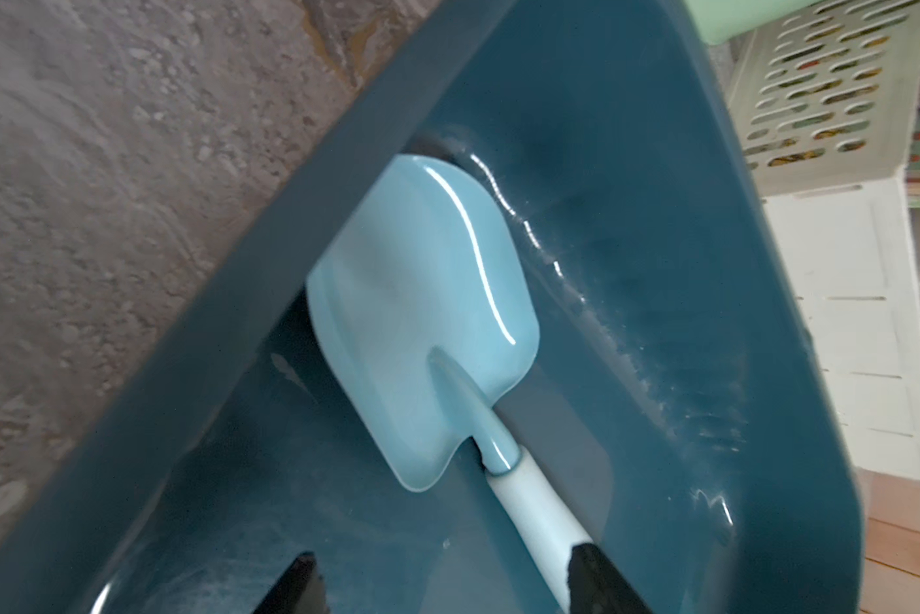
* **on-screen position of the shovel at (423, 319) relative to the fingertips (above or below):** above
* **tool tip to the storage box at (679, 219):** 4.7 inches
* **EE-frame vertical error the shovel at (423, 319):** up 0.9 inches
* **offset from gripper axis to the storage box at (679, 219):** right 3.0 inches, up 1.9 inches
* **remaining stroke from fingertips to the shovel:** 2.5 inches
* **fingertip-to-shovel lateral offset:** left 0.3 inches
